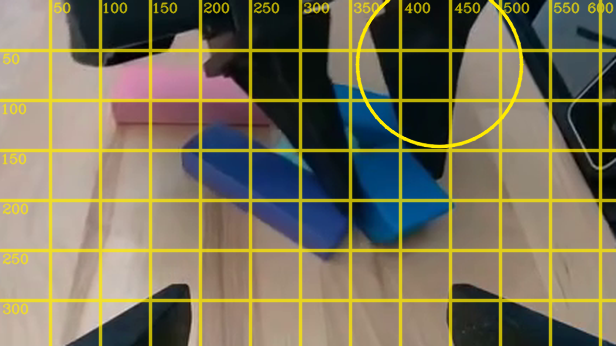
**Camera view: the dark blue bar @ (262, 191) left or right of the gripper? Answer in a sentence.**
Aligning the TCP with the dark blue bar @ (262, 191) requires a shift to the left.

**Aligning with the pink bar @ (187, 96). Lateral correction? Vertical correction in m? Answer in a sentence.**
To aim the arm at the pink bar @ (187, 96), jog it 0.051 meters left and 0.041 meters up.

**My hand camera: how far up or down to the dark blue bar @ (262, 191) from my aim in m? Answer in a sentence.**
The vertical component of the dark blue bar @ (262, 191)'s offset from the gripper axis, in the wrist image, is 0.006 meters up.

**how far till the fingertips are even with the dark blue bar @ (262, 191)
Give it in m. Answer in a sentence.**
The gripper's remaining advance to be level with the dark blue bar @ (262, 191) is 0.087 meters.

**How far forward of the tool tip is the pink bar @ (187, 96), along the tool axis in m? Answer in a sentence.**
Counting only the direction the gripper points, the pink bar @ (187, 96) is ahead of the jaw tips by 0.129 meters.

